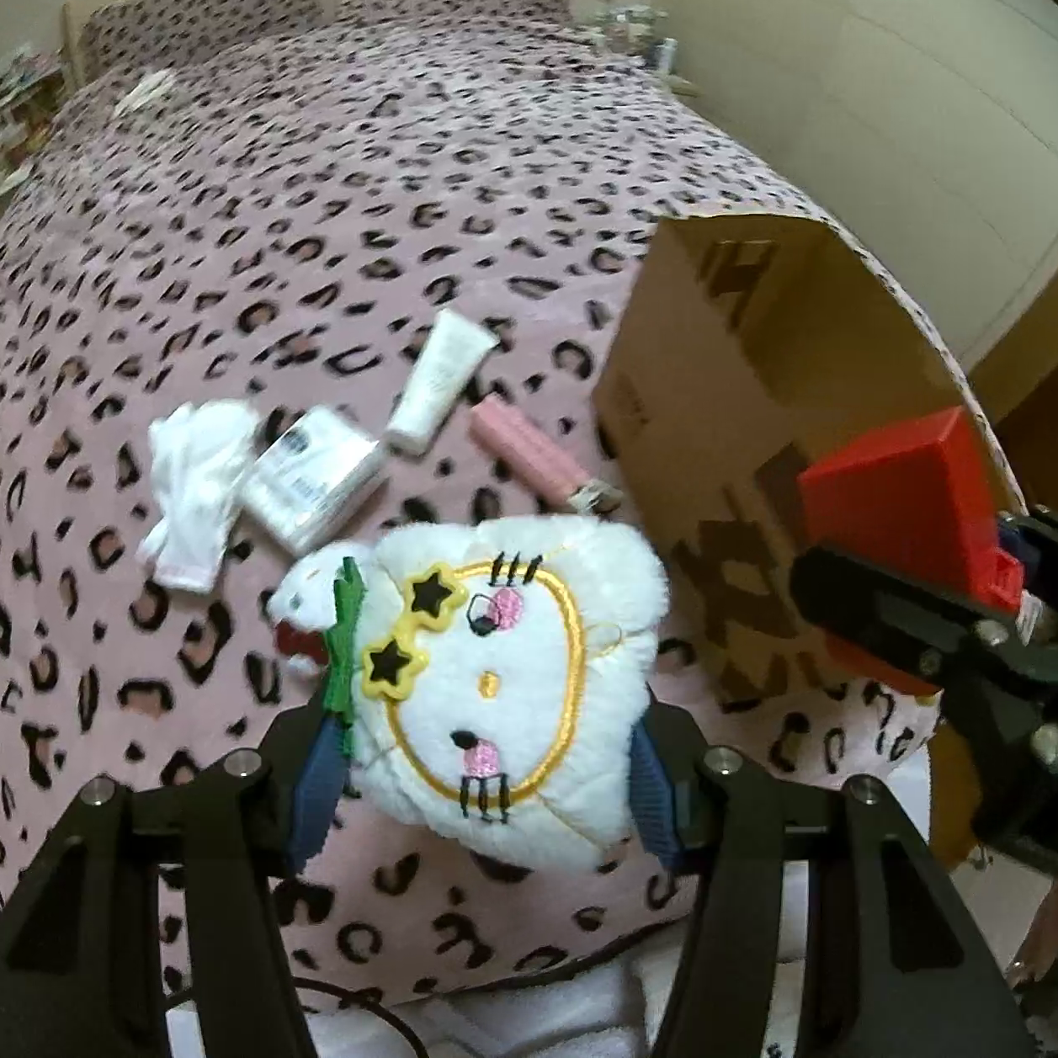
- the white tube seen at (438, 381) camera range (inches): 13
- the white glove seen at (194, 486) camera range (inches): 11
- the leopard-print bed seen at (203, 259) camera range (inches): 16
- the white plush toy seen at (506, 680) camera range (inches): 4
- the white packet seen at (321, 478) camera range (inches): 11
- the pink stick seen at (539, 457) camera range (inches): 12
